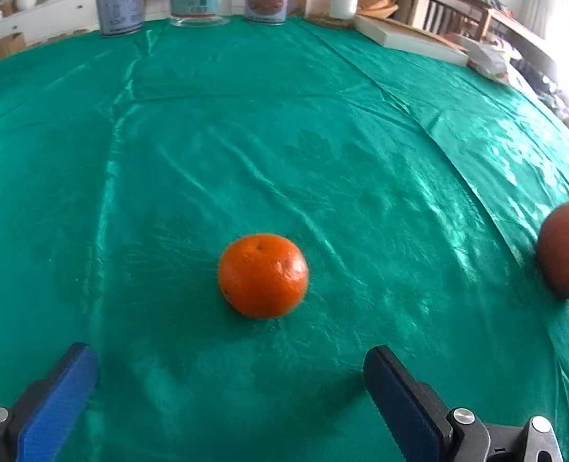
Prompt: How far is point (73,244) from me, looking through this camera? Reply in plain English.
Response: As far as I can tell, point (73,244) is 128 mm from the camera.

Prompt: Okay, point (382,149) versus point (209,230): which one's closer to the camera? Reply in plain English.
Response: Comparing how far point (382,149) and point (209,230) are from the camera, the nearer is point (209,230).

Prompt: i need the depth for point (197,280)
Reply in plain English.
Response: In this image, the depth of point (197,280) is roughly 128 mm.

Prompt: I'm wondering how far point (83,150) is from point (200,236). Reply in plain English.
Response: Point (200,236) and point (83,150) are 109 mm apart.

Prompt: Does point (83,150) sit beyond the 140 mm mark from the camera? (Y/N)
Response: Y

